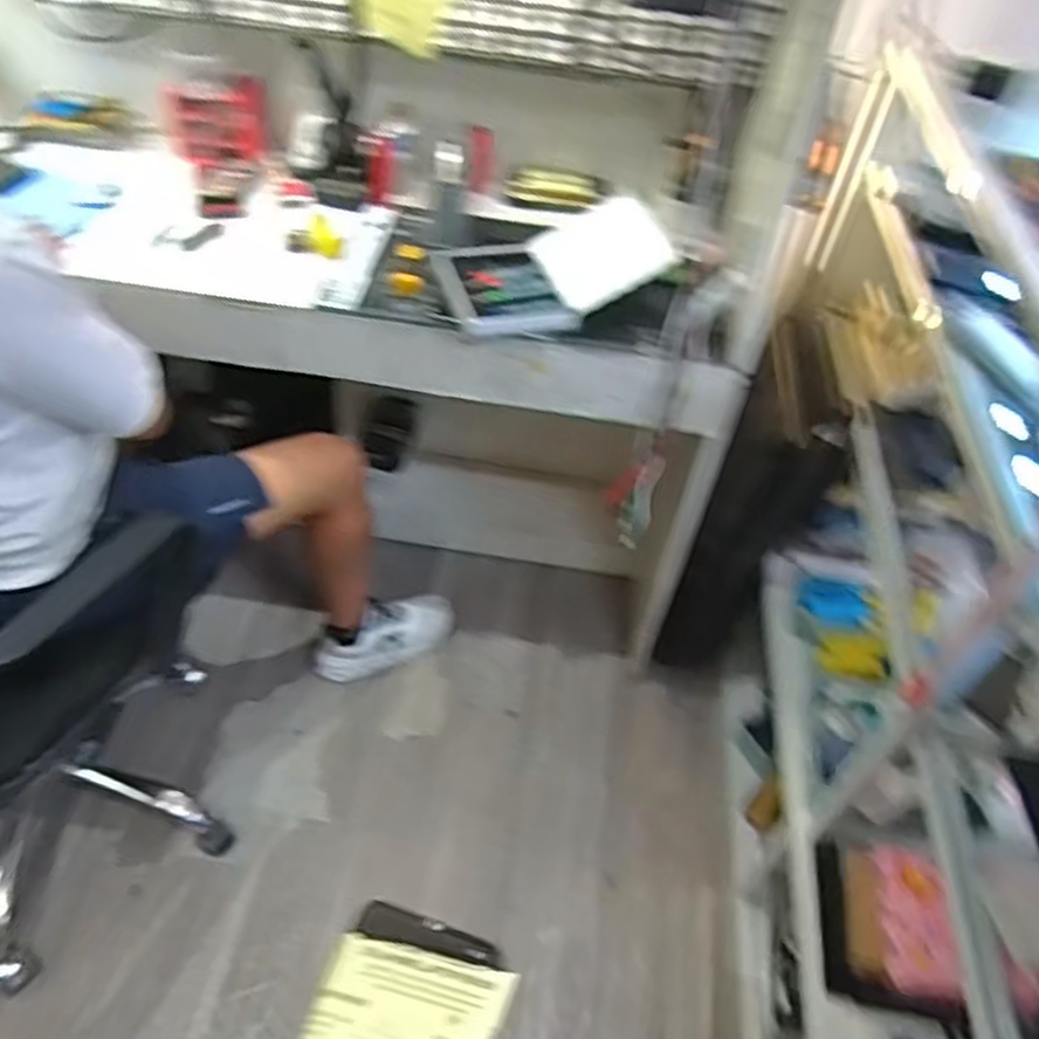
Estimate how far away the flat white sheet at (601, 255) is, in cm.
118.3
